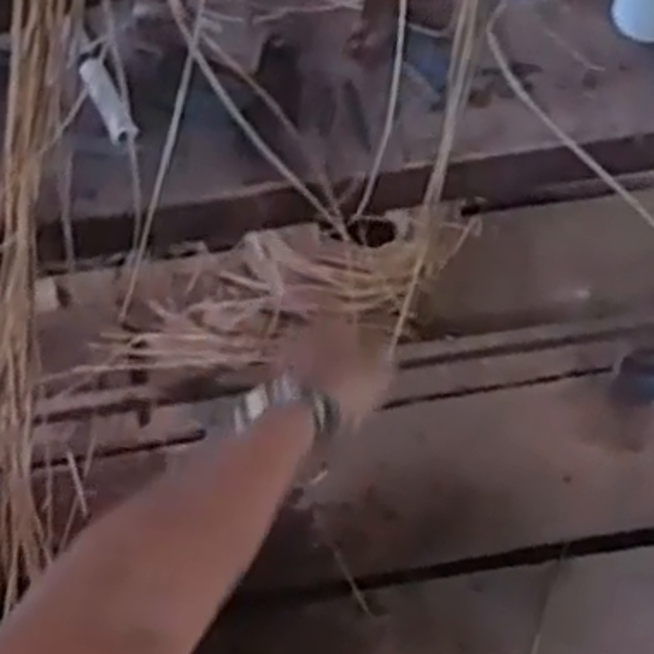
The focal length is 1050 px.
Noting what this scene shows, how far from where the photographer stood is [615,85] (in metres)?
1.021

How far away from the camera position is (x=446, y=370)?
152.2 cm

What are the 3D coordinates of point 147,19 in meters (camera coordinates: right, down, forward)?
(-0.172, -0.293, 1.021)

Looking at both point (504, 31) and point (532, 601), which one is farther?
point (532, 601)

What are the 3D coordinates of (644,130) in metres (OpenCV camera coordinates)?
(0.301, -0.186, 1.020)

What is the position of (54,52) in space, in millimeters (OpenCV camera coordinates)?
(-242, -242, 943)

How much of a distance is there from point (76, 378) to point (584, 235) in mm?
804

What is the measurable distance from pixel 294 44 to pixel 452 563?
0.786 meters

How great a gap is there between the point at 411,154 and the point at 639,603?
82.2cm

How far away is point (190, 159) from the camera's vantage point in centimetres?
96.7

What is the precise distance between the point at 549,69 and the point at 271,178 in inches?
11.24

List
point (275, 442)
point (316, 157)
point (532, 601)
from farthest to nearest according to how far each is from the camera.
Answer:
point (532, 601), point (316, 157), point (275, 442)

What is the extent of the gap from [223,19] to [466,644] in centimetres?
89.8

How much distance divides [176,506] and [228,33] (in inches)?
22.31

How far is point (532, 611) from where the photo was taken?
1445 mm

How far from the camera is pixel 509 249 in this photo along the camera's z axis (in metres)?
1.623

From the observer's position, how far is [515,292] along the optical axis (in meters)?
1.629

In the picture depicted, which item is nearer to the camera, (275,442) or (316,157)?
(275,442)

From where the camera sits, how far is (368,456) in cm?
150.4

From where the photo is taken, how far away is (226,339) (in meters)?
1.447

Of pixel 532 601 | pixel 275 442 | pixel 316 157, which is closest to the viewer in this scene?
pixel 275 442

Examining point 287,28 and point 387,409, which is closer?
point 287,28

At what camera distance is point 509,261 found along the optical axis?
5.313 feet
